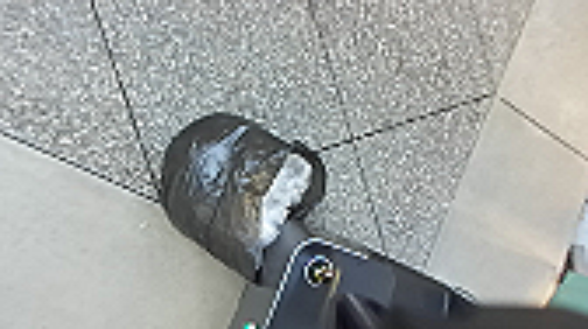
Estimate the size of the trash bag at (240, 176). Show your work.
Real span: about 27.1 cm
Edges: (193, 236), (271, 138)
Span in pixels = sqrt((271 - 193)^2 + (236 - 138)^2) = 125 px
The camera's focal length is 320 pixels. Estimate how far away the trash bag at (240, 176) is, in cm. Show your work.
Distance from the camera = focal length * real span / span in pixels = 320 * 27.1 / 125 = 69.4 cm
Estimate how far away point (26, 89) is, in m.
0.73
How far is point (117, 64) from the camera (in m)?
0.78
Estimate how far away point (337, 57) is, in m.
0.95
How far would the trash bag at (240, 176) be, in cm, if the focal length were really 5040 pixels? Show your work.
Distance from the camera = focal length * real span / span in pixels = 5040 * 27.1 / 125 = 1092.7 cm
